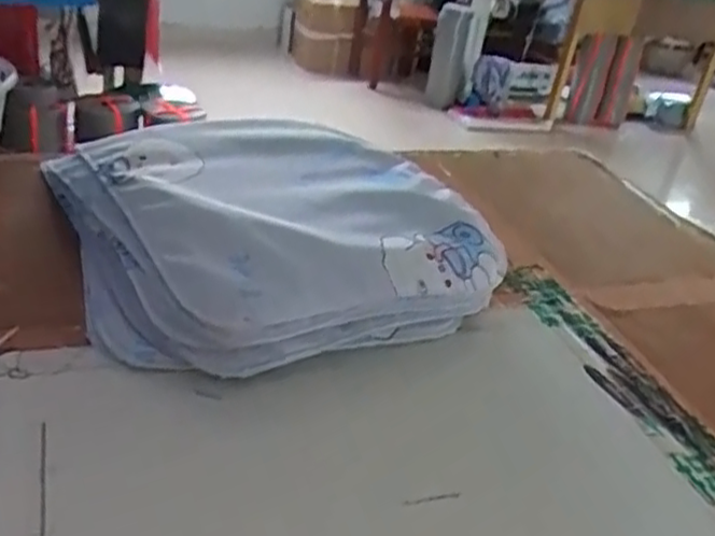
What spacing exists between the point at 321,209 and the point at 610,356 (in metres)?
0.30

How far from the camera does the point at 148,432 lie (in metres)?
0.57

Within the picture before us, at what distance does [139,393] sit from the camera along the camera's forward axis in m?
0.57

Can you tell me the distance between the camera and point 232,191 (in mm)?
728

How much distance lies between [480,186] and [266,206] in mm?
396

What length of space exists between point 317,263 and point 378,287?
2.28 inches

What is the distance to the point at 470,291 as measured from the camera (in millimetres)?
674

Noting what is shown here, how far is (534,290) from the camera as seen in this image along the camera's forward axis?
2.558 feet

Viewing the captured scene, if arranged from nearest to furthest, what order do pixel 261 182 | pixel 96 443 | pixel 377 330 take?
pixel 96 443
pixel 377 330
pixel 261 182

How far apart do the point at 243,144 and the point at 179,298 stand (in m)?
0.27

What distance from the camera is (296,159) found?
0.80 meters

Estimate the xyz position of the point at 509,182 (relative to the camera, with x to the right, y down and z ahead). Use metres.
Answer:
(0.212, -0.119, 1.059)

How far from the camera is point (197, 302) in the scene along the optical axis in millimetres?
588

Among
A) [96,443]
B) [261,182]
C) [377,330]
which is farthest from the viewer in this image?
[261,182]

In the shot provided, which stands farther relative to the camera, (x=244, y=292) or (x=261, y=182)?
(x=261, y=182)

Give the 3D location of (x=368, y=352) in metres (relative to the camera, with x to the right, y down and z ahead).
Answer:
(0.009, 0.071, 0.634)

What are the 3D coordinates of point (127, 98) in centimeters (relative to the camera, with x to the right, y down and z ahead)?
(-63.6, -46.9, 207.9)

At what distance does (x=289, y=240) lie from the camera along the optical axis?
621mm

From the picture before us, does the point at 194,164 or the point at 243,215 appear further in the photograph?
the point at 194,164

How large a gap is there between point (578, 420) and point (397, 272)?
19.0 cm

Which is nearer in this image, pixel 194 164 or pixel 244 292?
pixel 244 292

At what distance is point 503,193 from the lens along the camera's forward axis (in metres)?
1.03

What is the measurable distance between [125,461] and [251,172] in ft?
1.04
